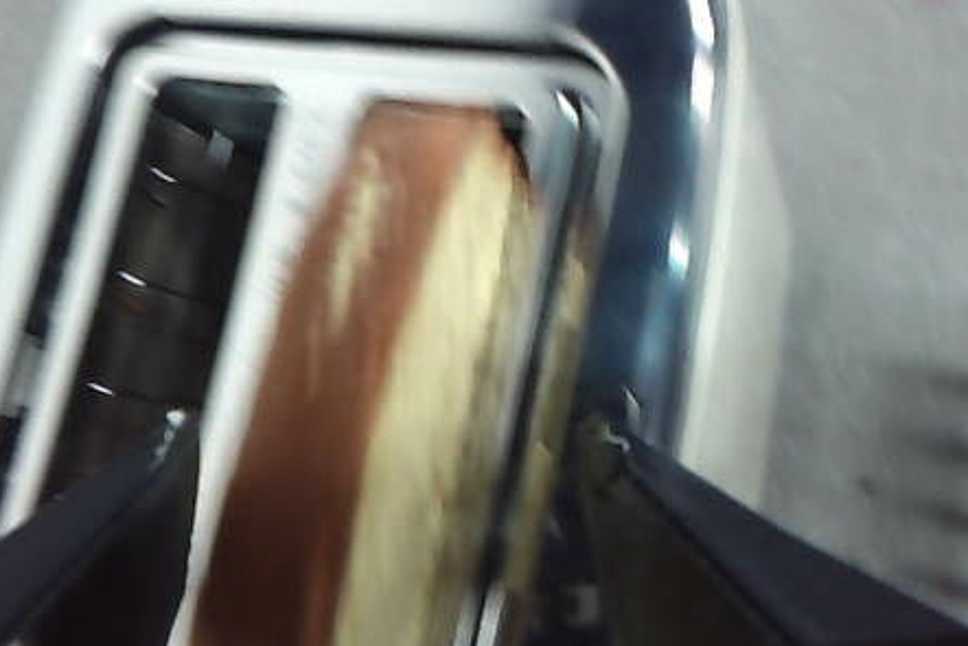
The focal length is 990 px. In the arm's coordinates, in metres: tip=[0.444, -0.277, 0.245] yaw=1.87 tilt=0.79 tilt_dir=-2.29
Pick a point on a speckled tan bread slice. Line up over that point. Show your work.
Speckled tan bread slice: at (375, 445)
Spot straight below the gripper: (510, 467)
Offset right in the image: about -0.021 m
Offset up in the image: about 0.003 m
Image right, in the arm's axes = (cos(yaw), sin(yaw)) = (cos(1.87), sin(1.87)) = (-0.295, 0.956)
Image up, in the arm's axes = (-sin(yaw), cos(yaw)) = (-0.956, -0.295)
Move = offset right * image right + offset up * image up = -0.021 * (-0.295, 0.956) + 0.003 * (-0.956, -0.295) = (0.003, -0.021) m
New position = tip + move = (0.444, -0.277) + (0.003, -0.021) = (0.447, -0.298) m
Length of the move = sqrt(0.003^2 + (-0.021)^2) = 0.021 m
Lined up before the move (within 0.02 m)? 0.021 >= 0.02, so no
